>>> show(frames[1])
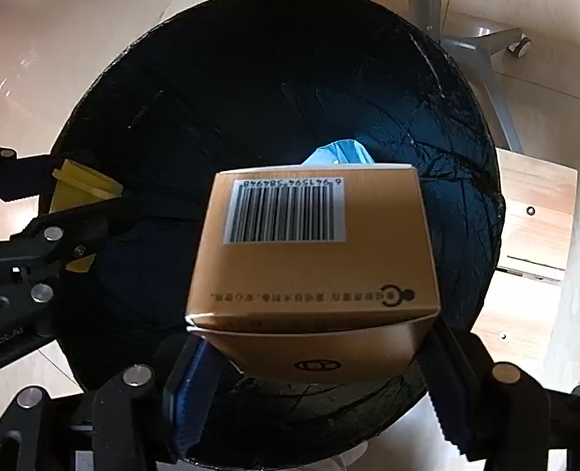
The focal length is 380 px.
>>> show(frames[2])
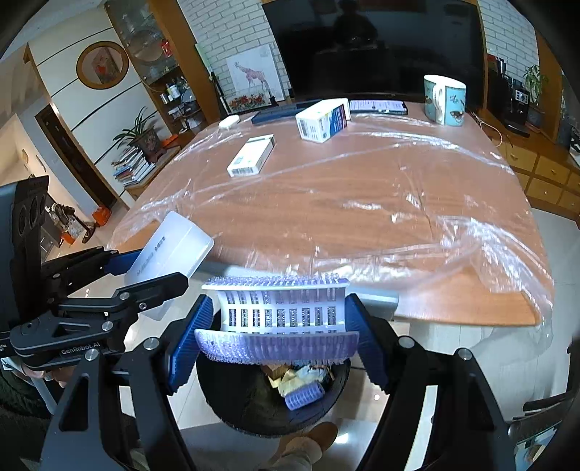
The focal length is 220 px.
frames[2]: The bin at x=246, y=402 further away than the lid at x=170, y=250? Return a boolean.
True
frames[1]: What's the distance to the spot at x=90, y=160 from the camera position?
6.9 inches.
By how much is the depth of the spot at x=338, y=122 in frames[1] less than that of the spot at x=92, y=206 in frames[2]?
82.1 inches.
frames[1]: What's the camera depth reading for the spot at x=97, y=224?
5.2 inches.
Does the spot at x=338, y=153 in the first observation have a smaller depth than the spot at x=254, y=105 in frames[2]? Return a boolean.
True
